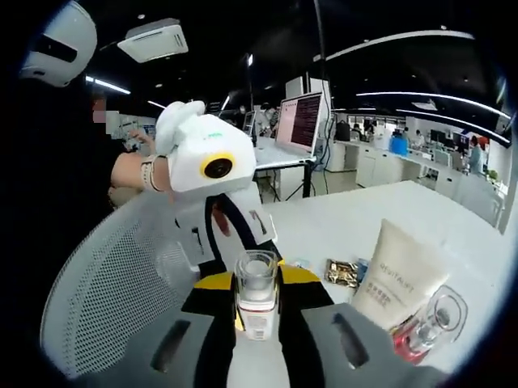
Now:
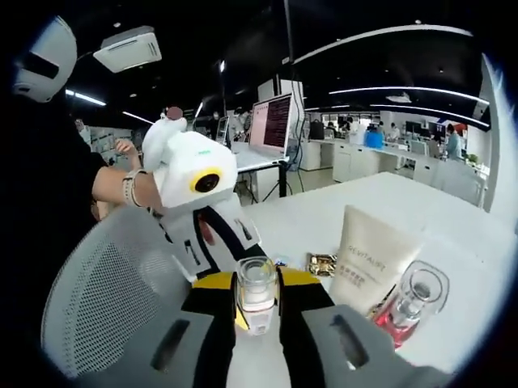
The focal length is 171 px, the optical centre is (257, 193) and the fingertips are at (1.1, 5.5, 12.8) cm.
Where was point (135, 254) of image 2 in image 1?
[152, 242]
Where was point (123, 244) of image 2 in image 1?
[140, 232]
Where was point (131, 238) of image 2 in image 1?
[149, 225]
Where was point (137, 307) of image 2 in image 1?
[148, 300]
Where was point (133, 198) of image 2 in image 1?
[152, 182]
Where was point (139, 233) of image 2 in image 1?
[159, 220]
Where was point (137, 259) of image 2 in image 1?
[153, 248]
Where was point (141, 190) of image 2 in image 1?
[159, 174]
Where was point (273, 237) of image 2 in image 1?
[294, 238]
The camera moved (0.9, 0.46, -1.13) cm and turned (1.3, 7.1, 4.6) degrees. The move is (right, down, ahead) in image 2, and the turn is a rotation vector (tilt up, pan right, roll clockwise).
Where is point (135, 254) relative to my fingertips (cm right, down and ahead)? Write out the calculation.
In image 1: (152, 242)
Lens distortion: too large to triangulate
Estimated depth: about 22.2 cm
Right of the camera: about -20.7 cm
Down from the camera: about 10.4 cm
From the fingertips = (right, down, depth) - fingertips = (-20.7, 10.4, 22.2) - (1.1, 5.5, 12.8) = (-21.8, 4.9, 9.4) cm
Would the fingertips close on that exact spot? no
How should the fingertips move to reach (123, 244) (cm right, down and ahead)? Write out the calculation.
In image 1: (140, 232)
Lens distortion: too large to triangulate
Estimated depth: about 20.2 cm
Right of the camera: about -21.5 cm
Down from the camera: about 8.3 cm
From the fingertips = (right, down, depth) - fingertips = (-21.5, 8.3, 20.2) - (1.1, 5.5, 12.8) = (-22.6, 2.8, 7.4) cm
Would the fingertips close on that exact spot? no
